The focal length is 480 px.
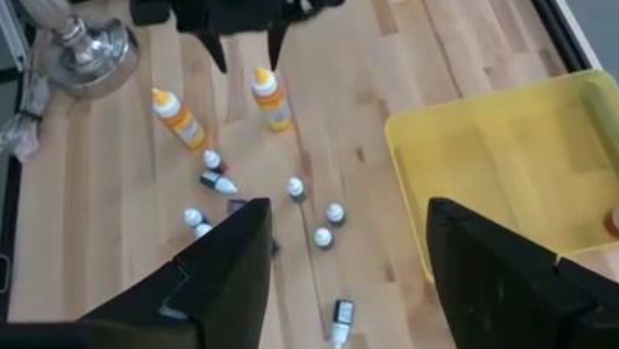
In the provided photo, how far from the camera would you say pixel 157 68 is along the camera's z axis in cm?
68.2

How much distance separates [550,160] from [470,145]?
0.296ft

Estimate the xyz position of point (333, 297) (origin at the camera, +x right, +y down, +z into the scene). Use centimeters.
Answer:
(2.6, 13.2, 53.1)

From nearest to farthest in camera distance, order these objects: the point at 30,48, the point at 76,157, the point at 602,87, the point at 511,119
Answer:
1. the point at 602,87
2. the point at 511,119
3. the point at 76,157
4. the point at 30,48

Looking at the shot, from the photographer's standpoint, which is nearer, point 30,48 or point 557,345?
point 557,345

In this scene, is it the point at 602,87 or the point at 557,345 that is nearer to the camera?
the point at 557,345

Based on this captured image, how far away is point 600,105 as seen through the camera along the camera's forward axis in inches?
21.18

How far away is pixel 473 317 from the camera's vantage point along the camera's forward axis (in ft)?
0.29

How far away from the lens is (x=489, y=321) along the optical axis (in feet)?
0.27

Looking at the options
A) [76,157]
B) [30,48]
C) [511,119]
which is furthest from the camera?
[30,48]

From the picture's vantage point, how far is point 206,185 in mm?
601

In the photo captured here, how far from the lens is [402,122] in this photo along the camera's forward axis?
0.56 m

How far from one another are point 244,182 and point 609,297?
1.782 feet

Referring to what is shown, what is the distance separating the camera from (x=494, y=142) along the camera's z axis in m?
0.57

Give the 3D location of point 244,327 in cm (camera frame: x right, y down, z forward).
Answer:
(-1.0, 2.4, 7.9)

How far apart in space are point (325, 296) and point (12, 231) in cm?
40.7

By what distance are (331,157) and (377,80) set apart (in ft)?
0.41

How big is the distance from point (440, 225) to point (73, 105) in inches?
27.09

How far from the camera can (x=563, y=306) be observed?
2.53 inches

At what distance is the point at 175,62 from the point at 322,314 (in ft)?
1.32

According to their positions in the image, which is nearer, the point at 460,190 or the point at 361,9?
the point at 460,190

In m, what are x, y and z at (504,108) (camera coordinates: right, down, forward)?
(0.229, -0.078, 0.559)

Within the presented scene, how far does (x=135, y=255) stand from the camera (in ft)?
1.91
